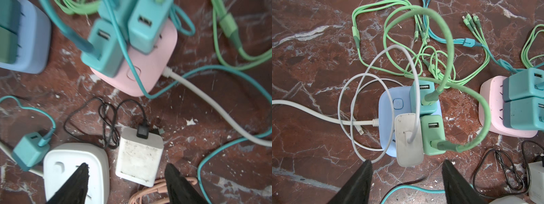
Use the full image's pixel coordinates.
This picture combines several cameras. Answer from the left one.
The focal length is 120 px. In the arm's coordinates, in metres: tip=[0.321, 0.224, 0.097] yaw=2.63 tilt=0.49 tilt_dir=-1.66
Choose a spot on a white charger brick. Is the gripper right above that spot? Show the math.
White charger brick: at (140, 155)
Spot straight below the gripper: (132, 144)
Offset right in the image: about 0.010 m
Offset up in the image: about -0.013 m
Image right, in the arm's axes = (cos(yaw), sin(yaw)) = (cos(2.63), sin(2.63)) = (-0.872, 0.490)
Image up, in the arm's axes = (-sin(yaw), cos(yaw)) = (-0.490, -0.872)
Move = offset right * image right + offset up * image up = 0.010 * (-0.872, 0.490) + (-0.013) * (-0.490, -0.872) = (-0.002, 0.016) m
Goal = tip + move = (0.321, 0.224) + (-0.002, 0.016) = (0.319, 0.240) m
Distance to move = sqrt((-0.002)^2 + 0.016^2) = 0.016 m
Lined up (within 0.02 m)? 0.016 < 0.02, so yes
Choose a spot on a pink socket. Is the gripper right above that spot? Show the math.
Pink socket: at (142, 70)
Spot straight below the gripper: (132, 144)
Offset right in the image: about 0.012 m
Offset up in the image: about 0.086 m
Image right, in the arm's axes = (cos(yaw), sin(yaw)) = (cos(2.63), sin(2.63)) = (-0.872, 0.490)
Image up, in the arm's axes = (-sin(yaw), cos(yaw)) = (-0.490, -0.872)
Move = offset right * image right + offset up * image up = 0.012 * (-0.872, 0.490) + 0.086 * (-0.490, -0.872) = (-0.053, -0.069) m
Goal = tip + move = (0.321, 0.224) + (-0.053, -0.069) = (0.268, 0.155) m
Distance to move = sqrt((-0.053)^2 + (-0.069)^2) = 0.087 m
Lined up (within 0.02 m)? 0.087 >= 0.02, so no
